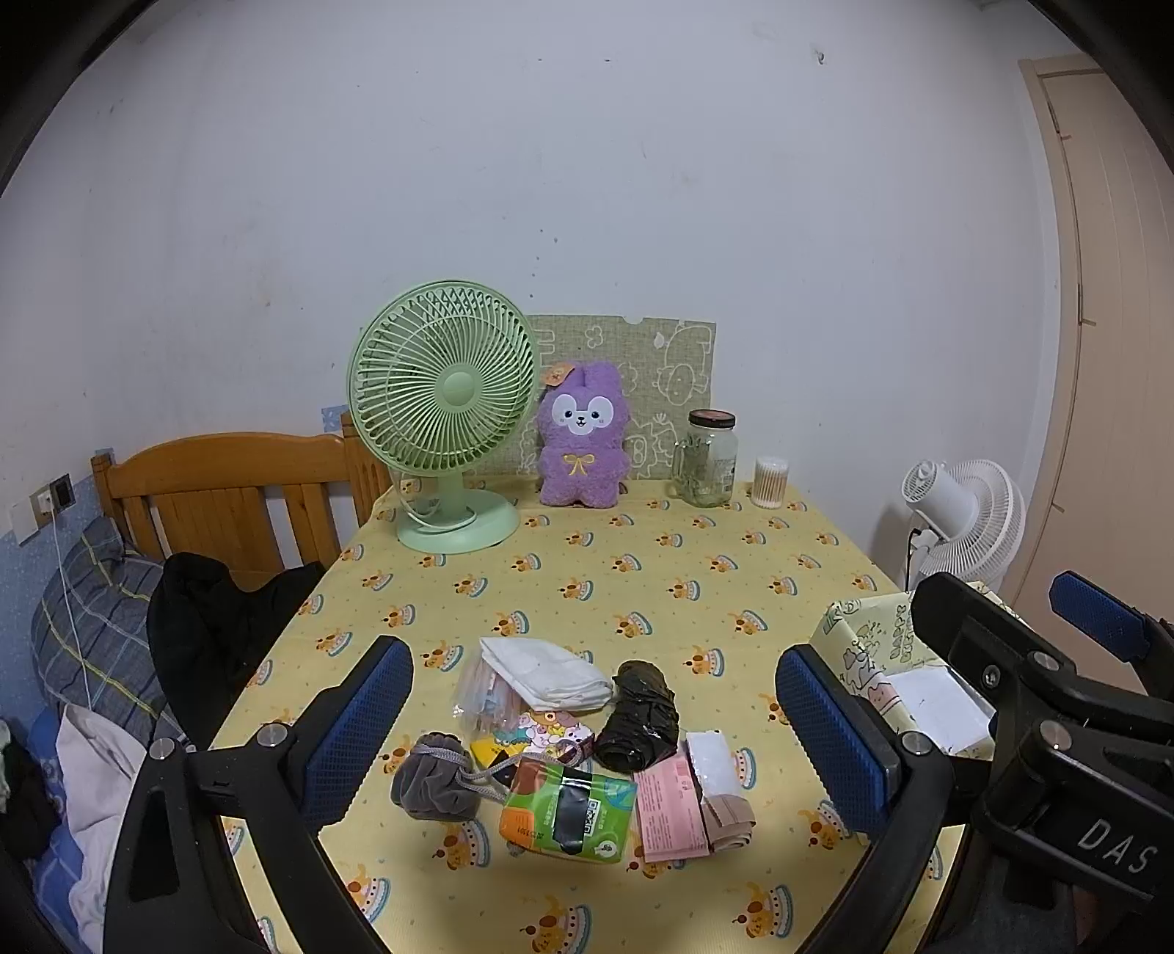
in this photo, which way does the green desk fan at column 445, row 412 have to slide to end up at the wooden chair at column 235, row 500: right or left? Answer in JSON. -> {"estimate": "left"}
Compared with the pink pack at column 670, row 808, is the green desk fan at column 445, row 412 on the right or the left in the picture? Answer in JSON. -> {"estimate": "left"}
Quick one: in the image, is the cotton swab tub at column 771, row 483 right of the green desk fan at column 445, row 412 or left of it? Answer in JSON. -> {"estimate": "right"}
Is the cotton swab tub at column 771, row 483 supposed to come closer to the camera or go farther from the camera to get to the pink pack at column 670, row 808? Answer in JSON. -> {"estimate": "closer"}
